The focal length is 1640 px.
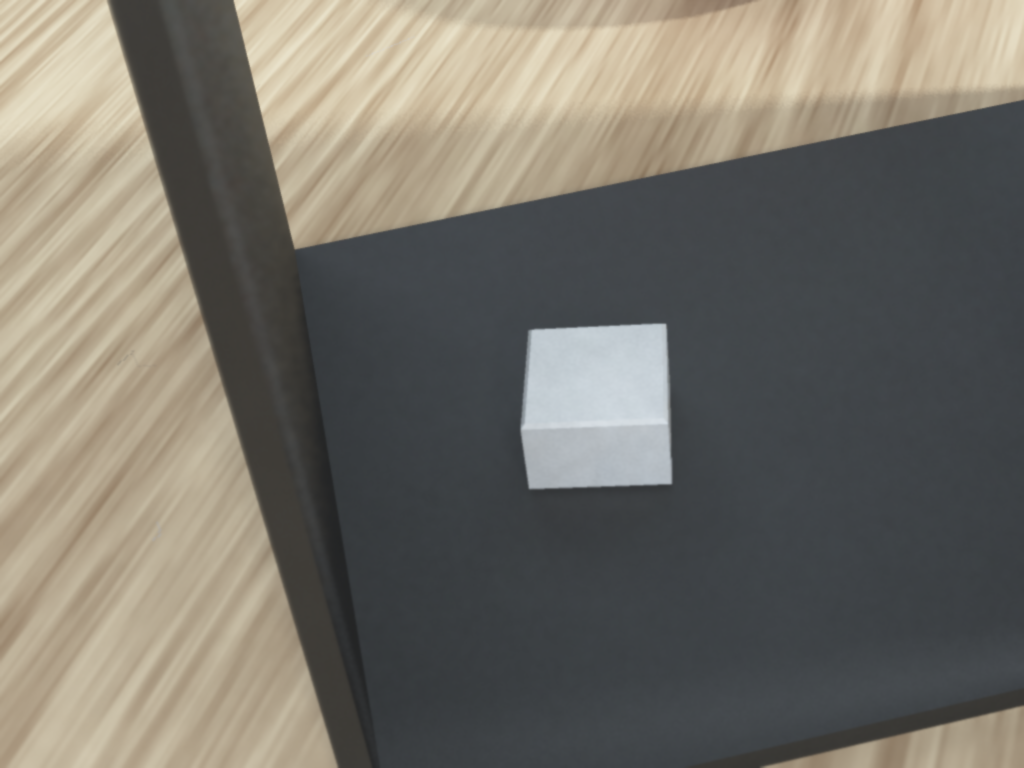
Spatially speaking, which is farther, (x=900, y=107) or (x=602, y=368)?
(x=900, y=107)

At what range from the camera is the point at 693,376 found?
0.348 m

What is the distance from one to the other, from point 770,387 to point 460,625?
0.284 ft

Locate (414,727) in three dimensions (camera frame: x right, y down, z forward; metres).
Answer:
(-0.017, 0.060, 0.287)

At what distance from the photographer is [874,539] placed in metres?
0.308

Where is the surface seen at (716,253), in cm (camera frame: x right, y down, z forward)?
(4.7, -3.0, 37.9)

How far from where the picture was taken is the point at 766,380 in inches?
13.56

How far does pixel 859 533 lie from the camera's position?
1.016 ft

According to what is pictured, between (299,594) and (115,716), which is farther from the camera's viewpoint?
(115,716)

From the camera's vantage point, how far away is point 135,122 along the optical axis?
461mm

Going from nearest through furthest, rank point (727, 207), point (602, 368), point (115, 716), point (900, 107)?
1. point (115, 716)
2. point (602, 368)
3. point (727, 207)
4. point (900, 107)

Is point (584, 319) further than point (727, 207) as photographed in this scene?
No

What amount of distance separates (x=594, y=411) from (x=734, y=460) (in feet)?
0.106

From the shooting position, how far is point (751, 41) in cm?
45.8

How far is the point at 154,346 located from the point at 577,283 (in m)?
0.100

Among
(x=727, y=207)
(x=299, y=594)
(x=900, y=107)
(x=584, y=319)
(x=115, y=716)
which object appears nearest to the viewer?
(x=299, y=594)

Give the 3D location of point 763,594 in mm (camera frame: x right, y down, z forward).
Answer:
(46, 39, 301)

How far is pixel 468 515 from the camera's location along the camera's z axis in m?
0.324

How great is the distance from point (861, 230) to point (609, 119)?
8.6 cm

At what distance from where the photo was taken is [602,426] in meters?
0.314

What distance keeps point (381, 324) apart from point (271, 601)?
0.079 m

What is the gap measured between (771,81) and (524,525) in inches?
6.91

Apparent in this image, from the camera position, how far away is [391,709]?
0.291 metres
